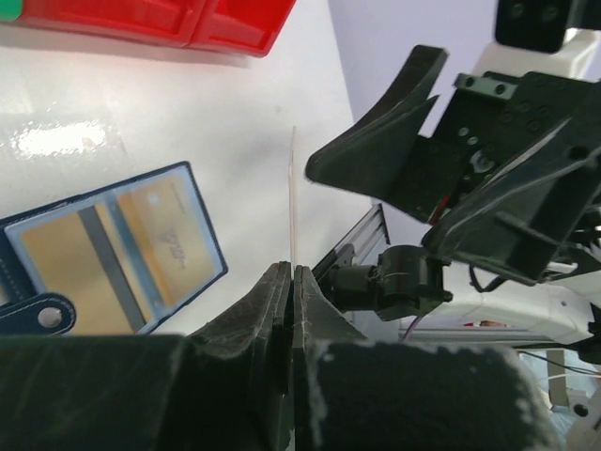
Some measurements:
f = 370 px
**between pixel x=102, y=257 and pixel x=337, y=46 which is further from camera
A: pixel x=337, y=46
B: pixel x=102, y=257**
A

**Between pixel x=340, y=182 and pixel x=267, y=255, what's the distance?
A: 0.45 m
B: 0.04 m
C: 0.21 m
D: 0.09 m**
C

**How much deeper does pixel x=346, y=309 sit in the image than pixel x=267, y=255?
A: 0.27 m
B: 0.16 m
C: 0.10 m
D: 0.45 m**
C

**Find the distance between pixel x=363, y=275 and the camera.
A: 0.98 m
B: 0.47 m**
B

